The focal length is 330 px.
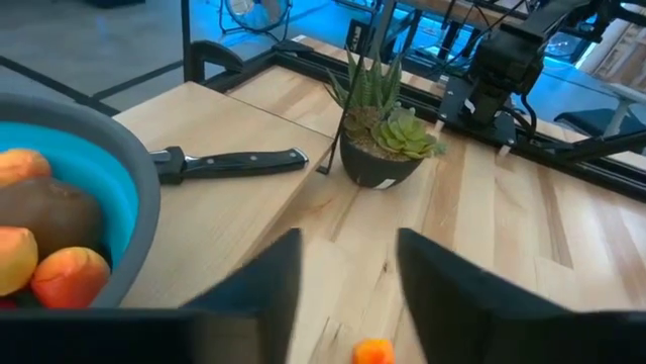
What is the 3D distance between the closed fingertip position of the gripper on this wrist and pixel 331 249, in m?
0.20

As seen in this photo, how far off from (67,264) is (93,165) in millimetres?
67

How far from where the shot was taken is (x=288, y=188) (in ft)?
0.96

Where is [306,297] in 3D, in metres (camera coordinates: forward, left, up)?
(0.266, 0.015, -0.092)

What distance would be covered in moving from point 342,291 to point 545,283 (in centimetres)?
21.4

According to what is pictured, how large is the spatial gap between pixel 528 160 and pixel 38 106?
58.4 cm

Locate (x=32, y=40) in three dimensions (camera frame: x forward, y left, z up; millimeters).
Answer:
(2101, 1895, 934)

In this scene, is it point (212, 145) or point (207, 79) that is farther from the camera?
point (207, 79)

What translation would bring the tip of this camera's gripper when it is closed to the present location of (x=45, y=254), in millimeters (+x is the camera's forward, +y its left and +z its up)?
(42, 141, -13)

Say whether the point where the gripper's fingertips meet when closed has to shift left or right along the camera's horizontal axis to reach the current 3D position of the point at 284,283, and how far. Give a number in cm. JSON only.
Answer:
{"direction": "left", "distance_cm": 1.9}

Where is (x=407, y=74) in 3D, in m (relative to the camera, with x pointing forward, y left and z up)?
(0.683, -0.172, 0.232)

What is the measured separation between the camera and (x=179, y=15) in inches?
116.54

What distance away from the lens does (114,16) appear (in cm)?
266.2

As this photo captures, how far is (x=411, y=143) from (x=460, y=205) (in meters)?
0.11

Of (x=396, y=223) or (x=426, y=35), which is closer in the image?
(x=396, y=223)

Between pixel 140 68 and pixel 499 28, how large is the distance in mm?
2289

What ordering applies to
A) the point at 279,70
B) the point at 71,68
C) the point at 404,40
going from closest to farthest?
the point at 279,70 → the point at 71,68 → the point at 404,40

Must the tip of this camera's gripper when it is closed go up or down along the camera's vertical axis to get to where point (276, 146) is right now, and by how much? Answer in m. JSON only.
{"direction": "up", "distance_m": 0.059}

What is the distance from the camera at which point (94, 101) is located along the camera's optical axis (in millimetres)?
1768

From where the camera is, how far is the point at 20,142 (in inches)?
7.39

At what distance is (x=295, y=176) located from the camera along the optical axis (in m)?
0.30

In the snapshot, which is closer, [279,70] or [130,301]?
[130,301]

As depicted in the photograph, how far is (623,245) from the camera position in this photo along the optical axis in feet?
1.31

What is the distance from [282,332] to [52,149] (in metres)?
0.20

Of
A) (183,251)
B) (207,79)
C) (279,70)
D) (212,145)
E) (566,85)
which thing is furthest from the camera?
(566,85)

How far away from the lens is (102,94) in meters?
1.83

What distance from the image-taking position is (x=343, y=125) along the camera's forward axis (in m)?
0.35
